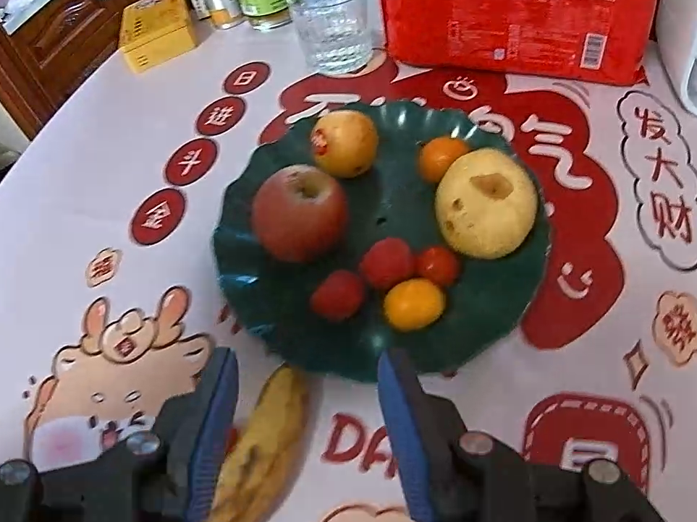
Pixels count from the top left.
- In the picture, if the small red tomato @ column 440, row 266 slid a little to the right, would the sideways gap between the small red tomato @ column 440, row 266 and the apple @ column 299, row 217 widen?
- yes
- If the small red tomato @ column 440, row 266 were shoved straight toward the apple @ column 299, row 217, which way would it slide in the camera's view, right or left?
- left
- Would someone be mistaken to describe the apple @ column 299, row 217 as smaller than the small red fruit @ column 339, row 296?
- yes
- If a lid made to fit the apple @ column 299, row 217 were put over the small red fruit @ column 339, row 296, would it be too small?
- no
